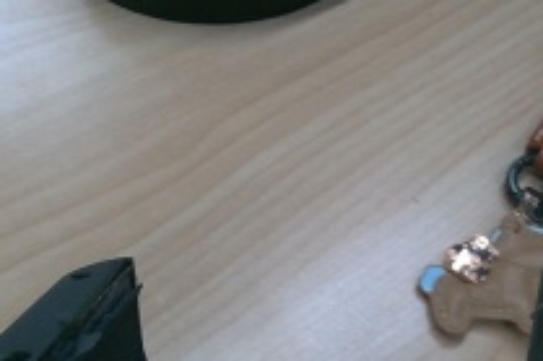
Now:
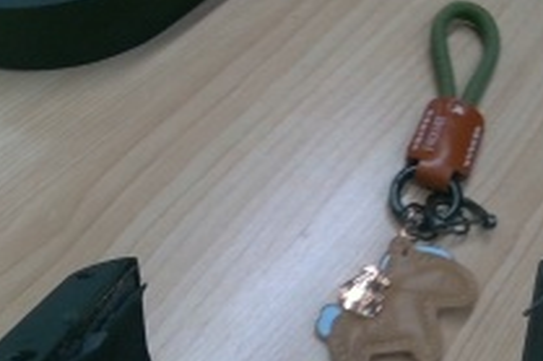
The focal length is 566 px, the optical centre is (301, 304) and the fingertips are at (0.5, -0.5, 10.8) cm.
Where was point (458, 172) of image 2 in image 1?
out of view
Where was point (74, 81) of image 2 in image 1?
[215, 36]
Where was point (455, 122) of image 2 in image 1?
out of view
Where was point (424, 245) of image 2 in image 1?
[538, 227]
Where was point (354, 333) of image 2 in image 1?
[457, 295]
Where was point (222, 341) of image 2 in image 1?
[322, 279]
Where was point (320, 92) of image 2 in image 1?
[447, 80]
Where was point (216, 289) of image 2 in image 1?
[324, 232]
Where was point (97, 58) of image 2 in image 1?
[239, 20]
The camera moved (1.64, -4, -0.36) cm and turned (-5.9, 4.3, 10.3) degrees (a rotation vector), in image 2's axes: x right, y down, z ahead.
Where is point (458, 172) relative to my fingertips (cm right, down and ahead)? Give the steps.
Match in image 1: out of view, so can't triangulate
Depth by eye: about 21.4 cm
Right of the camera = (x - centre x) * depth / focal length = (458 - 301) * 21.4 / 566 = 5.9 cm
Down from the camera = (y - centre y) * depth / focal length = (172 - 304) * 21.4 / 566 = -5.0 cm
Offset = (right, down, depth) - fingertips = (5.9, -5.0, 21.4) - (0.5, -0.5, 10.8) = (5.4, -4.5, 10.6) cm
If I closed now, would that point be between the fingertips? no
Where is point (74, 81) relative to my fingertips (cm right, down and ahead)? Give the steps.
Match in image 1: (215, 36)
Lens distortion: small
Corrected for the turn = (215, 36) rotated by (5.9, -4.3, -10.3) degrees = (109, -19)
Disparity in y = -19 - 81 = -100 px
Pixels from centre = -19 - 304 = -323 px
Depth = (focal length * move down - pixels from centre * move ahead) / disparity = (566 * (-4) - (-323) * (-0.36)) / (-100) = (-2264 - 116.28) / (-100) = -2380.28 / (-100) = 23.8 cm
Right of the camera: about -9.7 cm
Down from the camera: about -9.4 cm
Offset = (right, down, depth) - fingertips = (-9.7, -9.4, 23.8) - (0.5, -0.5, 10.8) = (-10.2, -8.9, 13.0) cm
If I closed now, would that point be between the fingertips? no
